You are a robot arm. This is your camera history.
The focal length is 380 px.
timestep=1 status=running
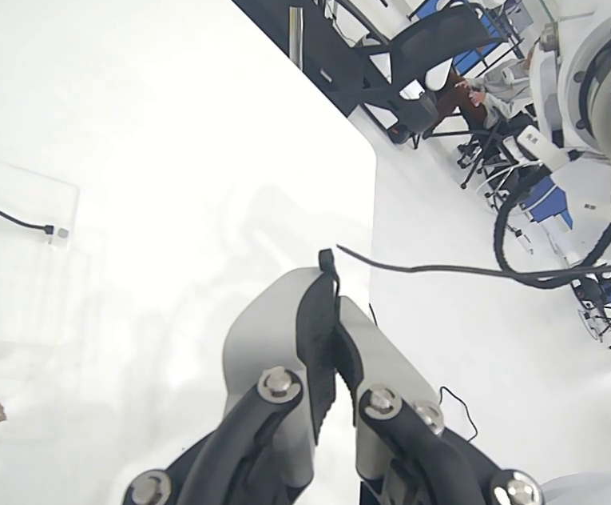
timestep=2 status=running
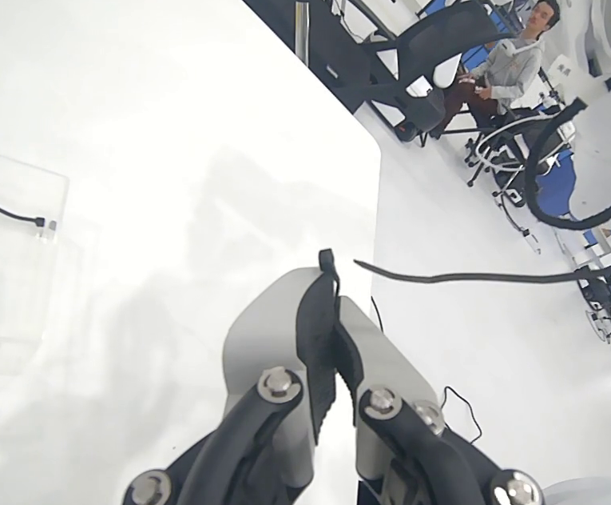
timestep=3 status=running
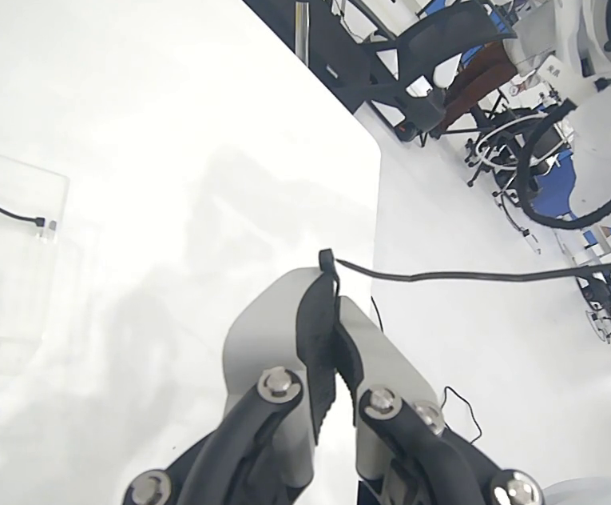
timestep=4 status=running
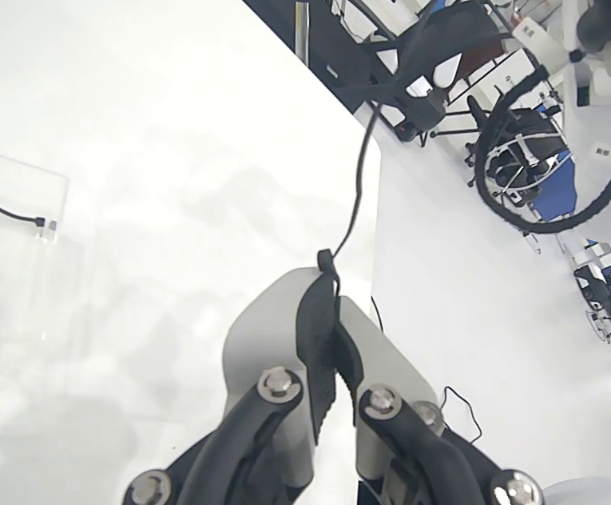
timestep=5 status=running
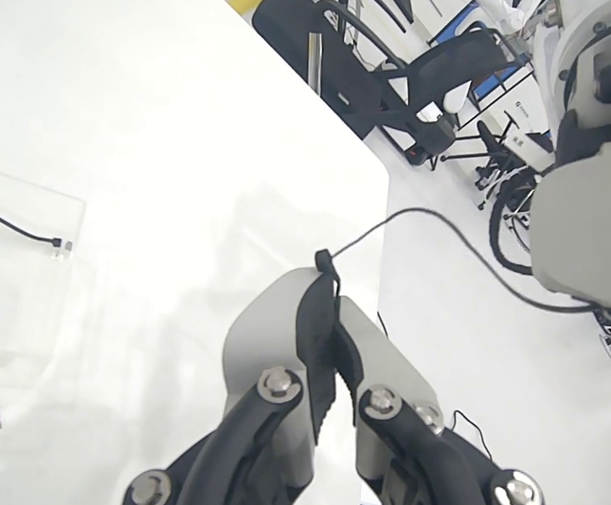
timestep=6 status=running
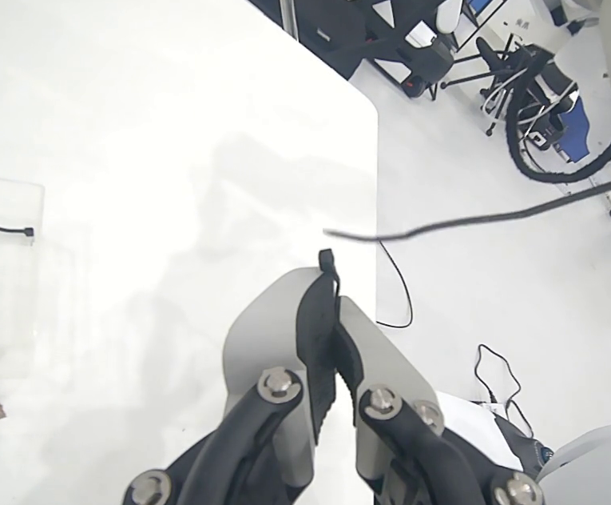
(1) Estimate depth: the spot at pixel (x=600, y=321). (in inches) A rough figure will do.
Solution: approximately 105 inches
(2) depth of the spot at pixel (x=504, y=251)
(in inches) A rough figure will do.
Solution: approximately 97 inches
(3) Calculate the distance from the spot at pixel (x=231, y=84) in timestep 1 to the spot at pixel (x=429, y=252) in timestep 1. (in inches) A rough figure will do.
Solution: approximately 90 inches
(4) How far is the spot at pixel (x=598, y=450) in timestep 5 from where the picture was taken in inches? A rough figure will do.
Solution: approximately 100 inches
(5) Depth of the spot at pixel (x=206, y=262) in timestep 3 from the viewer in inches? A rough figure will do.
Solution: approximately 11 inches
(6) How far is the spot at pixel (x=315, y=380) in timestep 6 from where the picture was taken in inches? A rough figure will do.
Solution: approximately 4 inches
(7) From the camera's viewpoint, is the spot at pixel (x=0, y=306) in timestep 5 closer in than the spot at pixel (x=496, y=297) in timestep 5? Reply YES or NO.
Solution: YES
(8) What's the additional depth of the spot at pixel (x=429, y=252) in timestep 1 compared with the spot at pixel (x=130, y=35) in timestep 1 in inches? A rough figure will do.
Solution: approximately 85 inches
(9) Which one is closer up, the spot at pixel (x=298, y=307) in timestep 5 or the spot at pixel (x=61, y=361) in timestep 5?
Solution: the spot at pixel (x=298, y=307) in timestep 5
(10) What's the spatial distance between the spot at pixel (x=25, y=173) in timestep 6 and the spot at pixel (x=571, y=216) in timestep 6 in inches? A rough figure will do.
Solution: approximately 168 inches
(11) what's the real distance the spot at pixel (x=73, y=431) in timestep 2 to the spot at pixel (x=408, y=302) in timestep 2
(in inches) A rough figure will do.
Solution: approximately 77 inches
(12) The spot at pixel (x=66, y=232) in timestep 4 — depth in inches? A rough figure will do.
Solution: approximately 9 inches
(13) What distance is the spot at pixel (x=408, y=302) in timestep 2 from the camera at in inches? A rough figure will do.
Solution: approximately 79 inches
